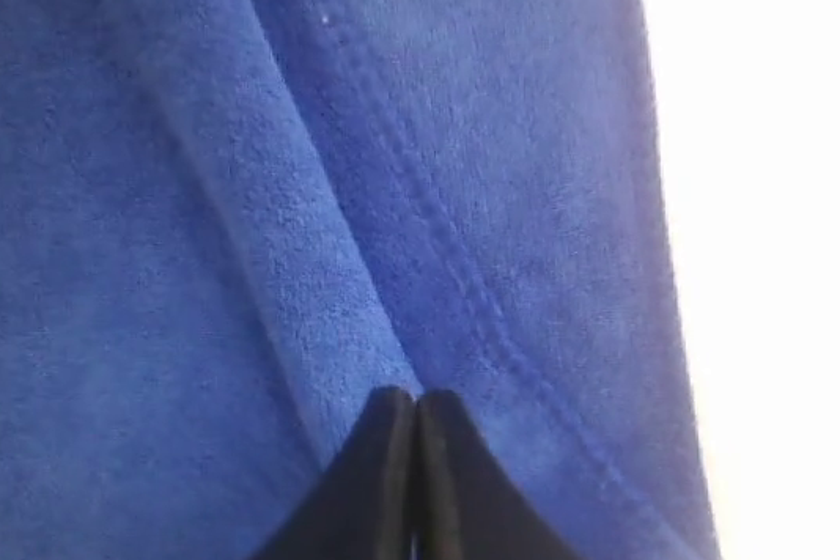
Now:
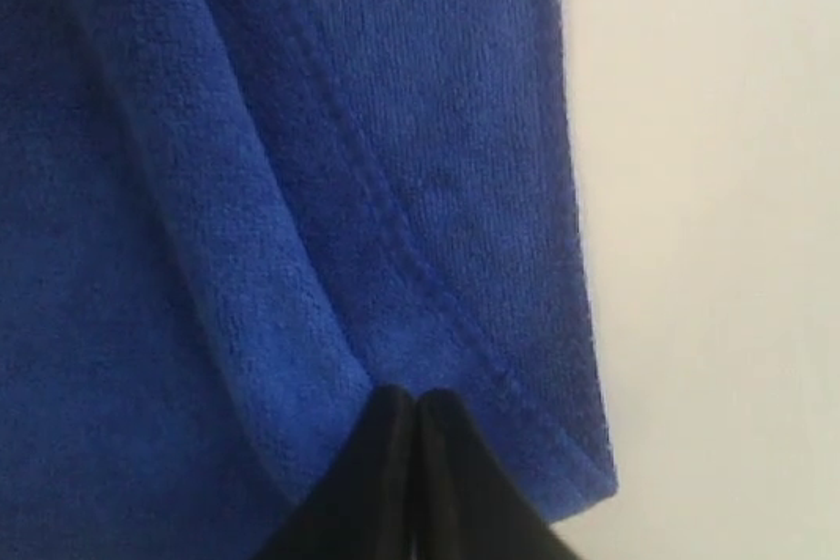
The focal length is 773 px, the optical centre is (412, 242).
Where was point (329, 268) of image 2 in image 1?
[432, 360]
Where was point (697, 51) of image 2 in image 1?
[800, 121]
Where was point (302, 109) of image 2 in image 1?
[399, 206]
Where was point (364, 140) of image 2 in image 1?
[460, 233]
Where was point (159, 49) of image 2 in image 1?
[263, 163]
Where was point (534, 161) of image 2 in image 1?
[632, 243]
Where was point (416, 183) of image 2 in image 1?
[513, 272]
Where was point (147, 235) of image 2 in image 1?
[256, 334]
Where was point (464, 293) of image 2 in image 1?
[568, 380]
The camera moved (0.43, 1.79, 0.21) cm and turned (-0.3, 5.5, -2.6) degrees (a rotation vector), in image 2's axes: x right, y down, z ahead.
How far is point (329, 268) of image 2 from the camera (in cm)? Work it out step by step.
Same point in image 1: (432, 360)
Lens distortion: small
Corrected for the turn = (432, 360) rotated by (0.3, -5.5, 2.6) degrees = (352, 355)
Shift in y = 355 − 268 = 87 px
Pixels from centre = 355 − 242 = 113 px
Depth = (focal length × move down − pixels from centre × move ahead) ÷ shift = (773 × 1.79 − 113 × 0.21) ÷ 87 = (1383.67 − 23.73) ÷ 87 = 1359.94 ÷ 87 = 15.6 cm
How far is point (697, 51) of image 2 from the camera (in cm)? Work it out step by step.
Same point in image 1: (800, 121)
Lens distortion: small
Corrected for the turn = (800, 121) rotated by (0.3, -5.5, 2.6) degrees = (716, 137)
Shift in y = 137 − 51 = 86 px
Pixels from centre = 137 − 242 = -105 px
Depth = (focal length × move down − pixels from centre × move ahead) ÷ shift = (773 × 1.79 − (-105) × 0.21) ÷ 86 = (1383.67 − (-22.05)) ÷ 86 = 1405.72 ÷ 86 = 16.3 cm
